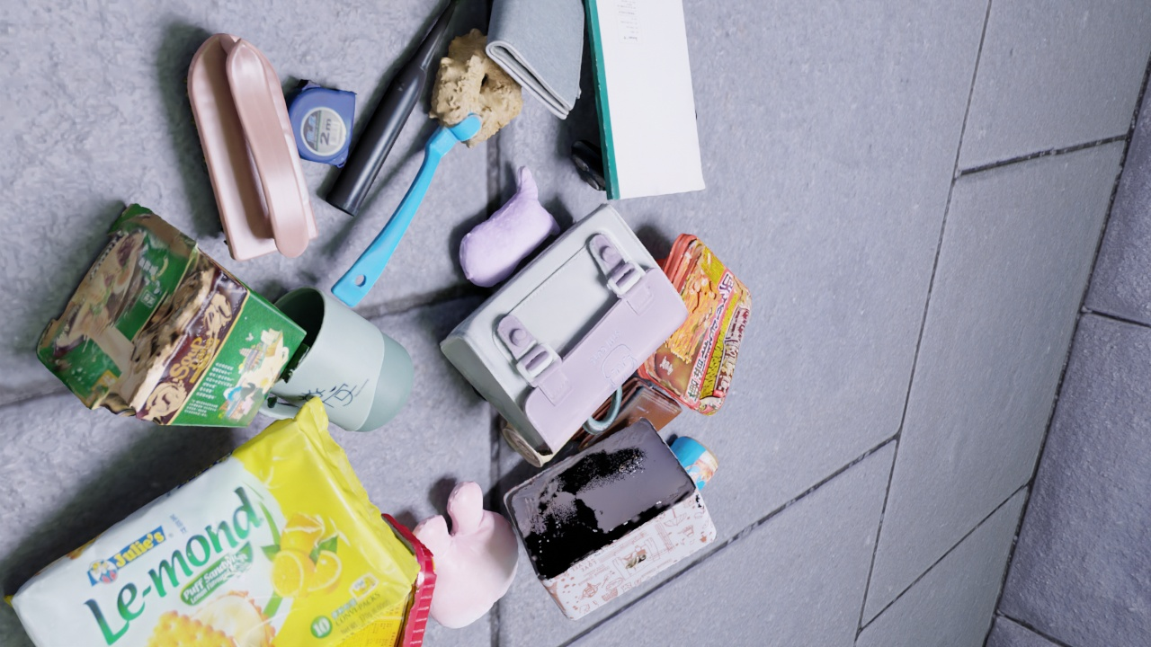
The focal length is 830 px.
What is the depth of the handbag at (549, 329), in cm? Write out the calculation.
Edge pixels: (490, 404), (649, 252)
Physical size across the line of sight ≈ 20.3 cm
Size in the image = sqrt((649 - 490)^2 + (404 - 252)^2) = 220 px
Depth = focal length * physical size / size in the image = 830 * 20.3 / 220 = 76.6 cm
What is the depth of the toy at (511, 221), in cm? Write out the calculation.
Edge pixels: (461, 268), (538, 199)
Physical size across the line of sight ≈ 9.3 cm
Size in the image = sqrt((538 - 461)^2 + (268 - 199)^2) = 103 px
Depth = focal length * physical size / size in the image = 830 * 9.3 / 103 = 74.9 cm
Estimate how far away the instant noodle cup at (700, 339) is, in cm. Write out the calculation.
Edge pixels: (713, 253), (677, 400)
Physical size across the line of sight ≈ 17.0 cm
Size in the image = sqrt((713 - 677)^2 + (400 - 253)^2) = 151 px
Depth = focal length * physical size / size in the image = 830 * 17.0 / 151 = 93.4 cm
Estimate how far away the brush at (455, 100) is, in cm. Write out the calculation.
Edge pixels: (484, 34), (352, 308)
Physical size across the line of sight ≈ 24.2 cm
Size in the image = sqrt((484 - 352)^2 + (308 - 34)^2) = 304 px
Depth = focal length * physical size / size in the image = 830 * 24.2 / 304 = 66.1 cm
